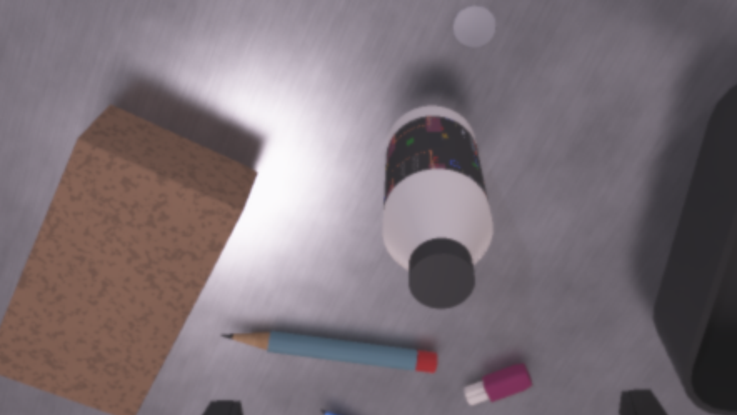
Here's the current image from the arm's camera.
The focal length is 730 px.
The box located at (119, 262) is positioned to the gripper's left.
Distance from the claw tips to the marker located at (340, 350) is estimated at 37.7 cm.
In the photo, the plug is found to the right of the gripper.
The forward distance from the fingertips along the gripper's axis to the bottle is 19.2 cm.
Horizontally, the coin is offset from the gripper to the right.
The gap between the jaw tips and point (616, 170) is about 34.5 cm.
